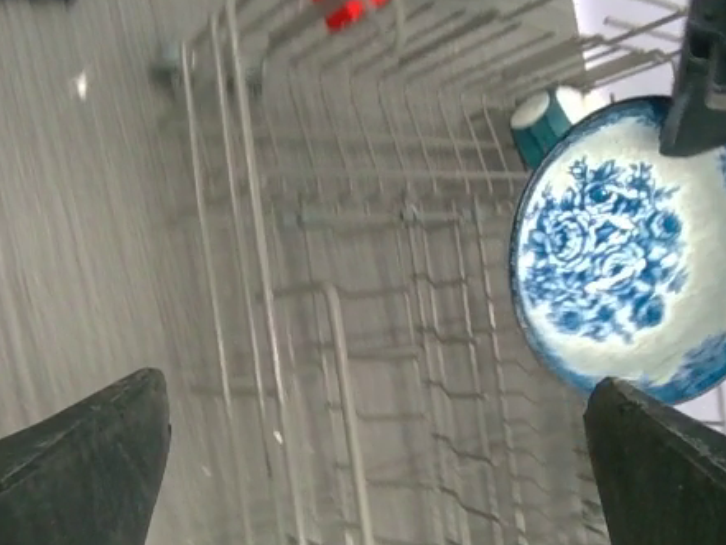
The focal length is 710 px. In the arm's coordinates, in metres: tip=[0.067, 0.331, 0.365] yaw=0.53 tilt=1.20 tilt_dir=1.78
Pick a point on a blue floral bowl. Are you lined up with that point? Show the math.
Blue floral bowl: pixel (652, 232)
Where the gripper would land, going straight down: (3, 431)
Error right in the picture ≈ 0.184 m
Error up in the picture ≈ 0.081 m
Picture right, in the arm's axes = (cos(yaw), sin(yaw)) = (cos(0.53), sin(0.53)) = (0.863, 0.506)
Picture up, in the arm's axes = (-sin(yaw), cos(yaw)) = (-0.506, 0.863)
Move = error right × picture right + error up × picture up = 0.184 × (0.863, 0.506) + 0.081 × (-0.506, 0.863) = (0.118, 0.163) m
Target = tip + move = (0.067, 0.331) + (0.118, 0.163) = (0.185, 0.494) m
Length of the move = √(0.118² + 0.163²) = 0.201 m
Lined up (within 0.02 m)? 0.201 ≥ 0.02, so no
